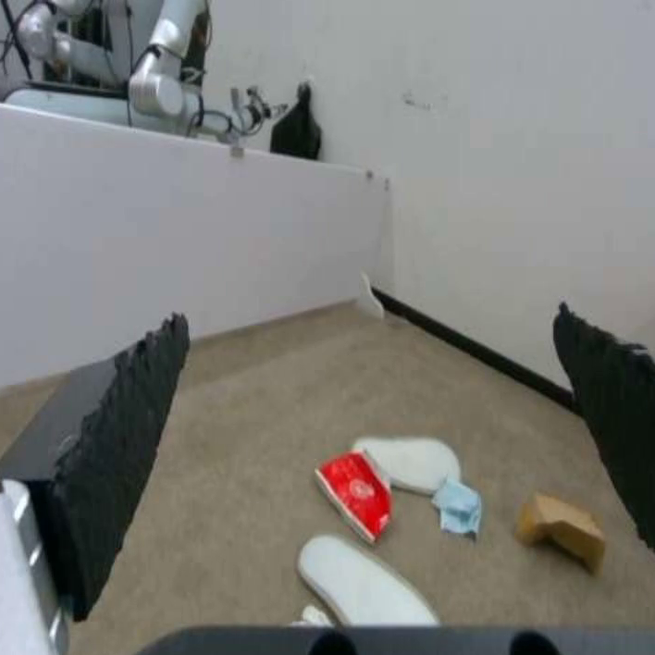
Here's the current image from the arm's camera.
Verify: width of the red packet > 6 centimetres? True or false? True
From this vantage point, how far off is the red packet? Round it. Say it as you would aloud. Eighty-eight centimetres
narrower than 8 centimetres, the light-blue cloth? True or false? False
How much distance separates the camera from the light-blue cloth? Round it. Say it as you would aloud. Ninety-three centimetres
